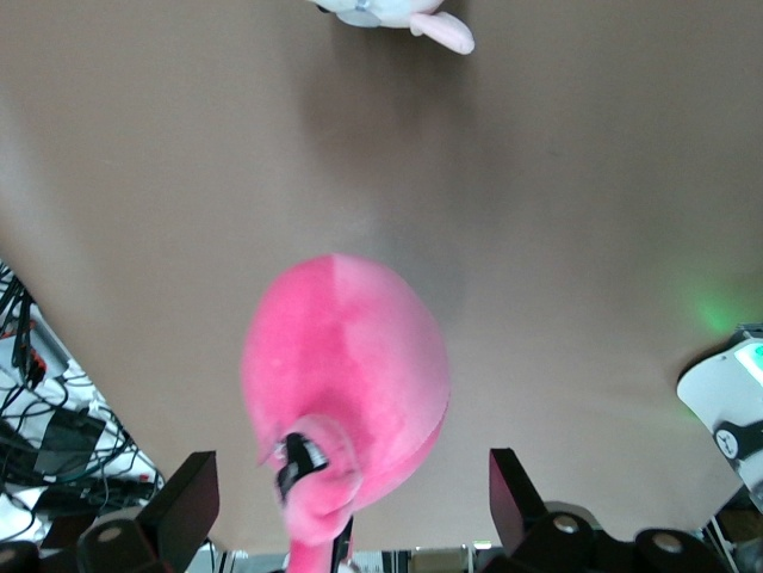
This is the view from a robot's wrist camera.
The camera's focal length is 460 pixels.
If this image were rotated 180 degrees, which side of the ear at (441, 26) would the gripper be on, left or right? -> Right
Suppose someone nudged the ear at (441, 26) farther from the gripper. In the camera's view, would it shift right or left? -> Right
